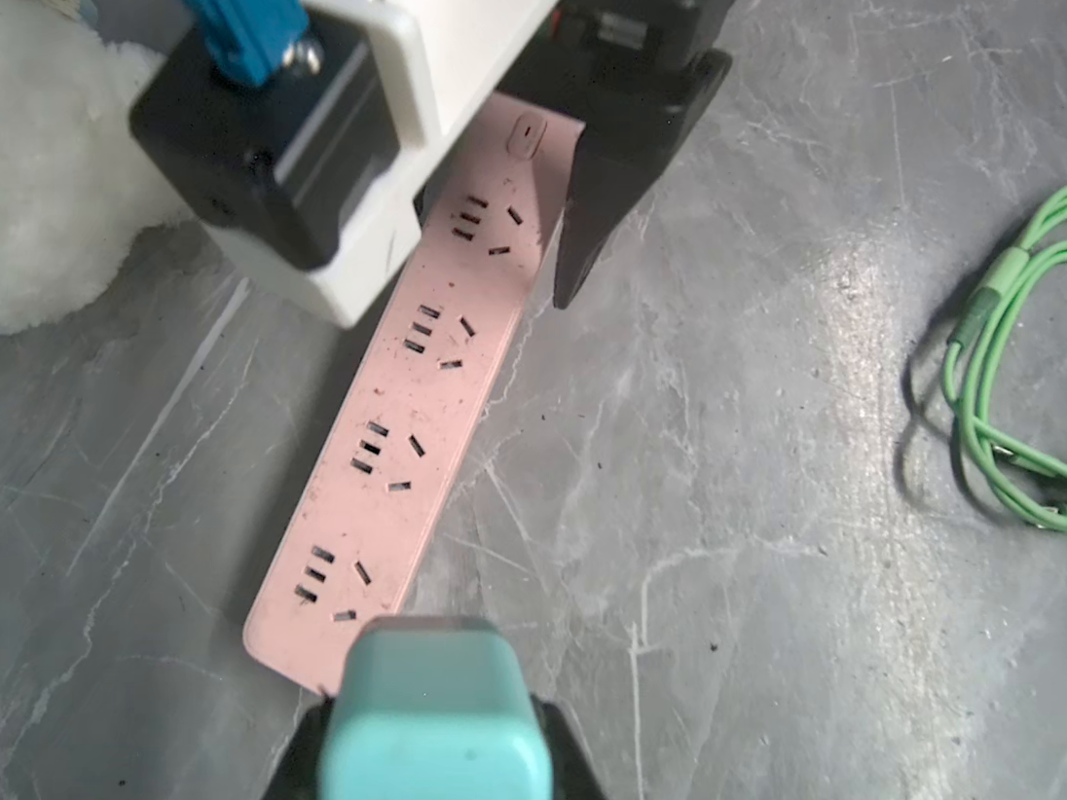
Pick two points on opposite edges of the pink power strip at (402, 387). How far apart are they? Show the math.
True size ≈ 4.6 cm
Endpoints: (359, 368), (477, 420)
Size in the image = √((477 - 359)² + (420 - 368)²) = 129 px
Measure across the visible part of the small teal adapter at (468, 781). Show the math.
True size ≈ 2.5 cm
Endpoints: (318, 781), (553, 781)
Size in the image = 553 - 318 = 235 px
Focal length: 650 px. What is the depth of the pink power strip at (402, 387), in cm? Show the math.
Depth = focal length · true size / size in the image = 650 · 4.6 / 129 = 23.2 cm
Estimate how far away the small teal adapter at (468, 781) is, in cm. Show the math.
Depth = focal length · true size / size in the image = 650 · 2.5 / 235 = 6.9 cm
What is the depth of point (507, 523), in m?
0.236
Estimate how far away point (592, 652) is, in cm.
22.3
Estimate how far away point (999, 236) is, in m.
0.243
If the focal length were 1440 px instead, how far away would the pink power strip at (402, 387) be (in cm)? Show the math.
Depth = focal length · true size / size in the image = 1440 · 4.6 / 129 = 51.3 cm
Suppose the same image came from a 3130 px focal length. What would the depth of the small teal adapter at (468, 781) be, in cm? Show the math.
Depth = focal length · true size / size in the image = 3130 · 2.5 / 235 = 33.3 cm
